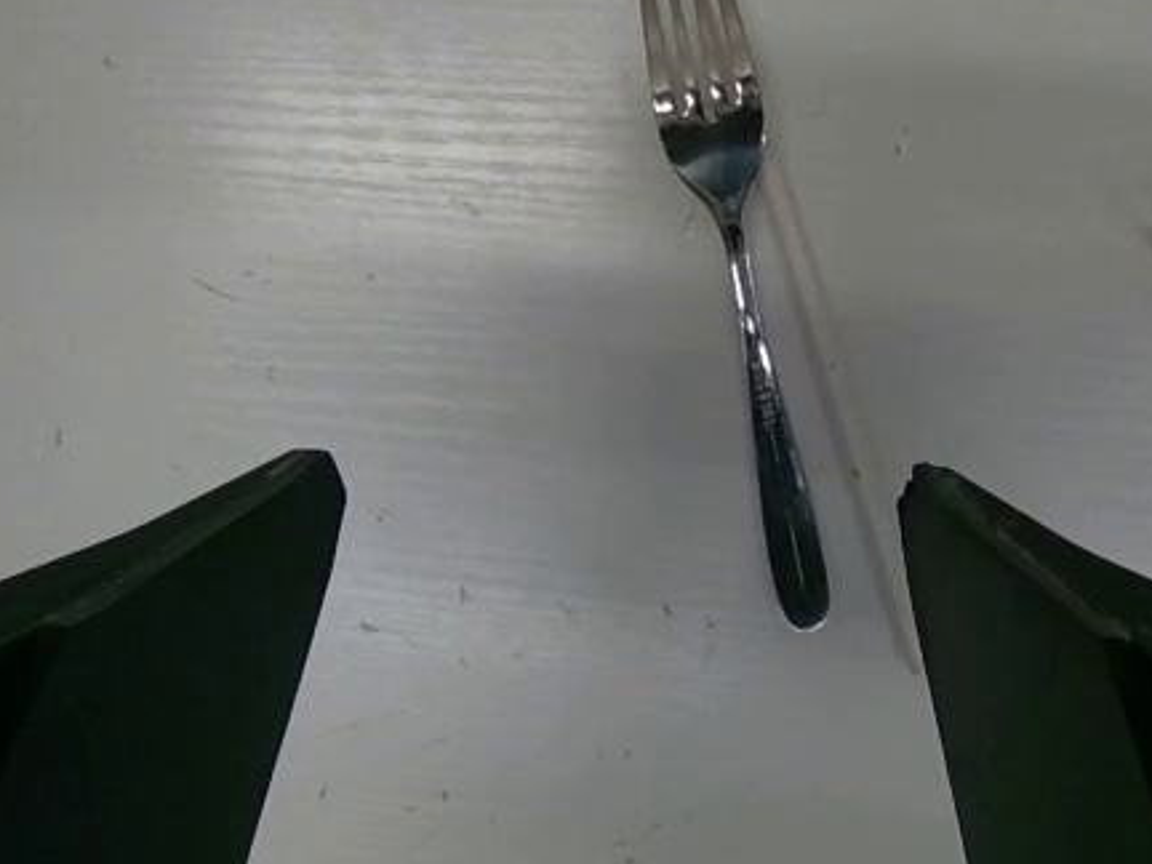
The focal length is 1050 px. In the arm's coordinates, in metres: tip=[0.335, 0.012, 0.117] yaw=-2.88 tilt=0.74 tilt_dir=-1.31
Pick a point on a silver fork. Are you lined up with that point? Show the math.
Silver fork: pixel (729, 222)
Spot straight below the gripper: (631, 372)
Offset right in the picture ≈ 0.023 m
Offset up in the picture ≈ 0.036 m
Picture right, in the arm's axes = (cos(yaw), sin(yaw)) = (cos(-2.88), sin(-2.88)) = (-0.966, -0.259)
Picture up, in the arm's axes = (-sin(yaw), cos(yaw)) = (0.259, -0.966)
Move = offset right × picture right + offset up × picture up = 0.023 × (-0.966, -0.259) + 0.036 × (0.259, -0.966) = (-0.013, -0.041) m
Target = tip + move = (0.335, 0.012) + (-0.013, -0.041) = (0.322, -0.029) m
Length of the move = √((-0.013)² + (-0.041)²) = 0.043 m
Lined up (within 0.02 m)? 0.043 ≥ 0.02, so no
